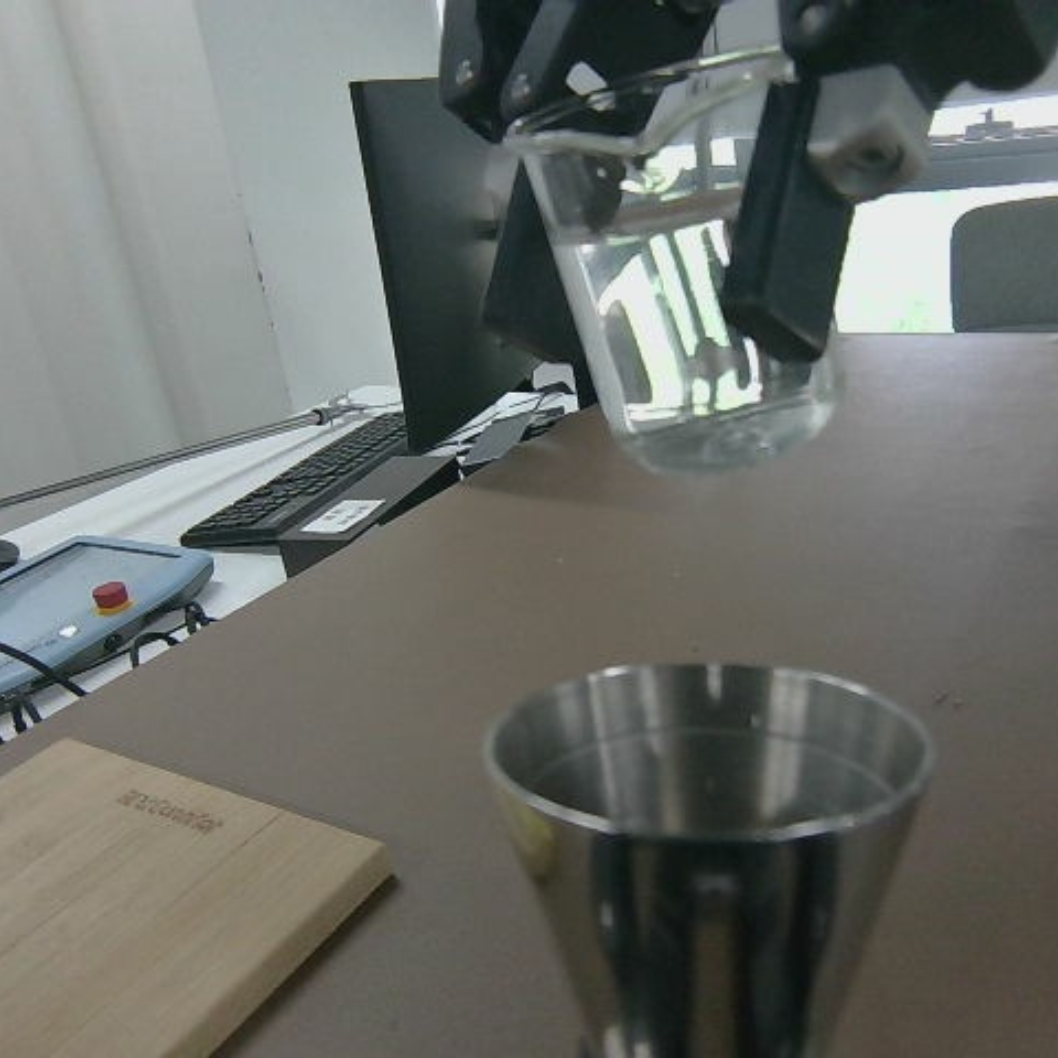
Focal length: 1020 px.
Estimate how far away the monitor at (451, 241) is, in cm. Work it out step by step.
Actual size ≈ 31.4 cm
Opposite edges: (424, 79), (480, 412)
Size in pixels = √((480 - 424)² + (412 - 79)²) = 338 px
Distance = focal length · actual size / size in pixels = 1020 · 31.4 / 338 = 94.8 cm
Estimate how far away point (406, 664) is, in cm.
64.1
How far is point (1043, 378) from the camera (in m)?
1.041
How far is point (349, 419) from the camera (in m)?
1.544
